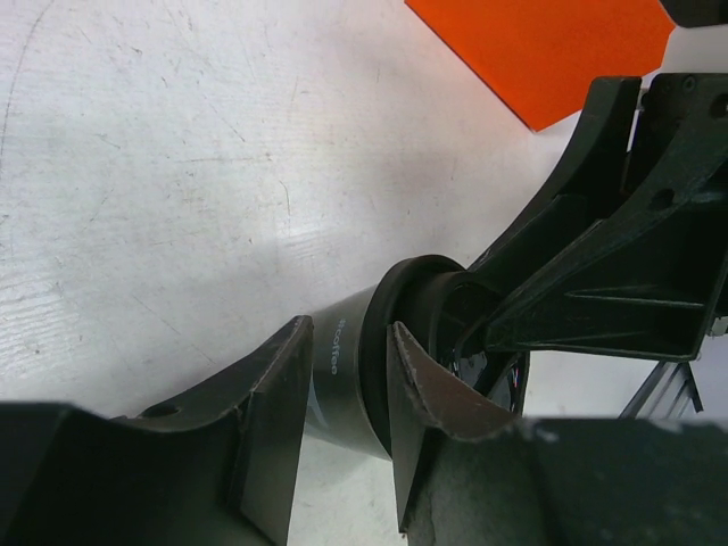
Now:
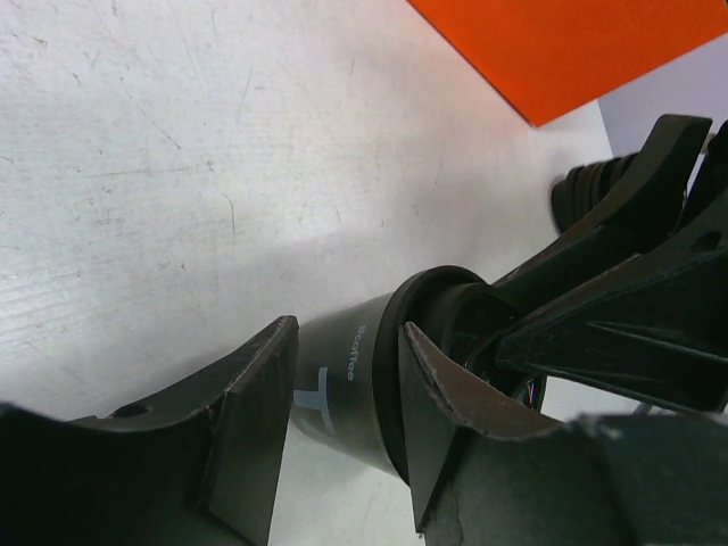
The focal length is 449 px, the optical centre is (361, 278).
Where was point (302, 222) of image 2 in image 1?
[343, 207]
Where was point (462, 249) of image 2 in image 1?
[477, 237]
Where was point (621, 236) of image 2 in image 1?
moved
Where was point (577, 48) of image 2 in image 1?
[572, 59]
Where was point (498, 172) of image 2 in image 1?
[505, 171]
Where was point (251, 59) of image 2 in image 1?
[297, 67]
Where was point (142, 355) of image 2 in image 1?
[221, 313]
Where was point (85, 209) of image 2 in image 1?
[174, 189]
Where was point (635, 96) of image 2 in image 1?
hidden
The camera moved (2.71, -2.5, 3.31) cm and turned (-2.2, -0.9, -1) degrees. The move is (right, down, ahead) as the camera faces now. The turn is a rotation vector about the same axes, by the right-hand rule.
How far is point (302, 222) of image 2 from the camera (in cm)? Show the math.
Match in image 1: (343, 207)
Lens distortion: small
With the camera's turn undone = (343, 207) rotated by (2.2, 0.9, 1) degrees = (351, 189)
Shift in x = 351 - 302 = 49 px
Pixels from centre = 351 - 361 = -10 px
Depth = (focal length * move right - pixels from centre * move ahead) / shift = (449 * 2.71 - (-10) * 3.31) / 49 = (1216.79 - (-33.1)) / 49 = 1249.89 / 49 = 25.5 cm
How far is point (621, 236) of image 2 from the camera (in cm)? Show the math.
Match in image 1: it moved, so can't triangulate
Depth by eye ≈ 19.2 cm
